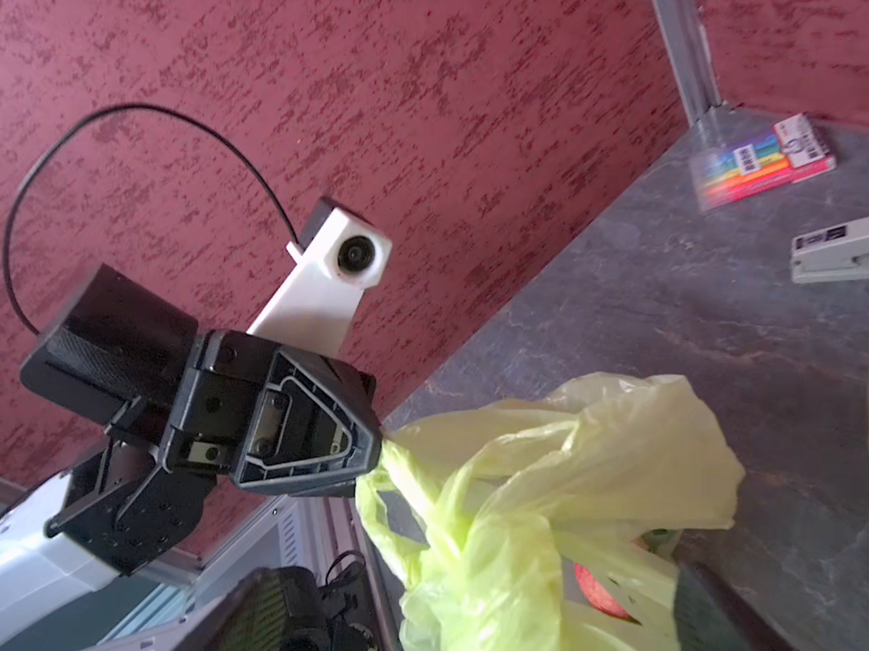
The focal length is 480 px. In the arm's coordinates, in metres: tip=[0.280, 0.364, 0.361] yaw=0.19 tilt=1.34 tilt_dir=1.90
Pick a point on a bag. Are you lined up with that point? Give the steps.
Bag: pixel (523, 482)
Spot straight below the gripper: below the picture
Gap right in the picture: about -0.009 m
Gap up in the picture: about 0.050 m
Picture right, in the arm's axes = (cos(yaw), sin(yaw)) = (cos(0.19), sin(0.19)) = (0.982, 0.189)
Picture up, in the arm's axes = (-sin(yaw), cos(yaw)) = (-0.189, 0.982)
Move = gap right * picture right + gap up * picture up = -0.009 * (0.982, 0.189) + 0.050 * (-0.189, 0.982) = (-0.018, 0.047) m
Goal = tip + move = (0.280, 0.364) + (-0.018, 0.047) = (0.262, 0.411) m
Length of the move = sqrt((-0.018)^2 + 0.047^2) = 0.050 m
Lined up (within 0.02 m)? 0.050 >= 0.02, so no
